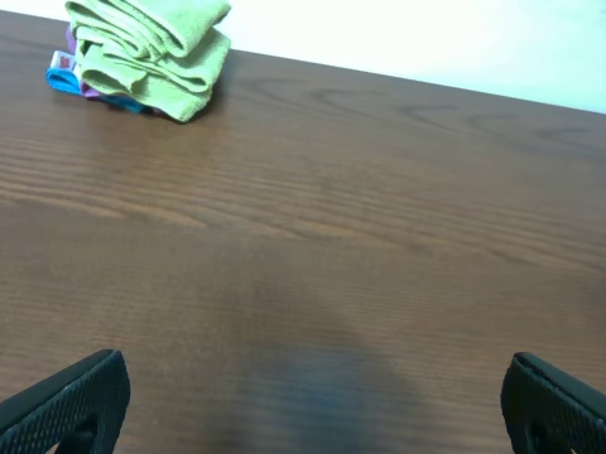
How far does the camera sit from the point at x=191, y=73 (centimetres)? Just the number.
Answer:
39.2
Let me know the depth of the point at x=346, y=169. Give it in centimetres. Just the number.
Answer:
40.5
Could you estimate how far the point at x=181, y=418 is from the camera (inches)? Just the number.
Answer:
8.5
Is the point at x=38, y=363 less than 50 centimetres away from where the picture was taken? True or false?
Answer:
True
